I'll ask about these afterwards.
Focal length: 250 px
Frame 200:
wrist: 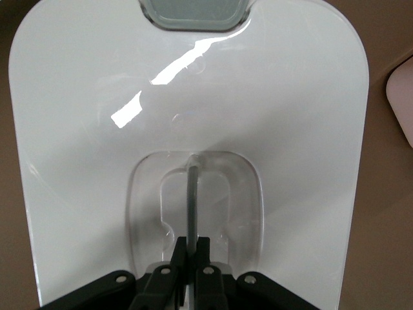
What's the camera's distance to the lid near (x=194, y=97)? About 16.7 cm.
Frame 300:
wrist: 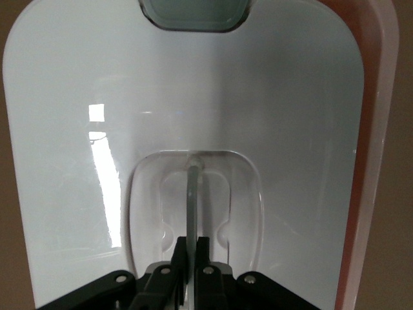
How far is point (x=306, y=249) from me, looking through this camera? It's roughly 19.7 cm from the lens.
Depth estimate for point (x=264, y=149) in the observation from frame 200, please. 17.9 cm or so.
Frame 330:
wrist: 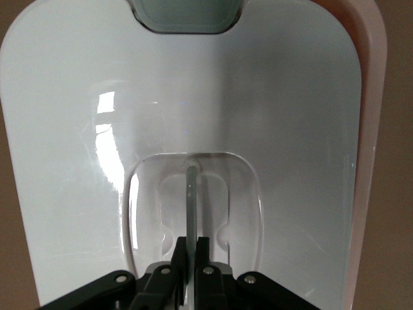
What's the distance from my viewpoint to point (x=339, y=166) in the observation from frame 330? The camera is 19.5 cm from point (x=339, y=166) in the observation from frame 330.
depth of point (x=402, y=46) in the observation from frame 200 Point (x=402, y=46) in the observation from frame 200 sits about 45.6 cm away.
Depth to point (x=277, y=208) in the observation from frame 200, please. I'd estimate 18.9 cm.
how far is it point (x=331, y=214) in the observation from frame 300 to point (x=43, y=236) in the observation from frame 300 About 21.9 cm.
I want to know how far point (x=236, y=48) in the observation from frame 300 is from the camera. Maybe 16.0 cm.
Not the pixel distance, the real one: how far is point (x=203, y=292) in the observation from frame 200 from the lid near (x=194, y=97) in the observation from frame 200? 11.7 cm
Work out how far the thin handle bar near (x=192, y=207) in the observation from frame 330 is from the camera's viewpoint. Roughly 16.3 cm.
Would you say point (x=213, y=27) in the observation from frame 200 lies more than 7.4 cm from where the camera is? yes
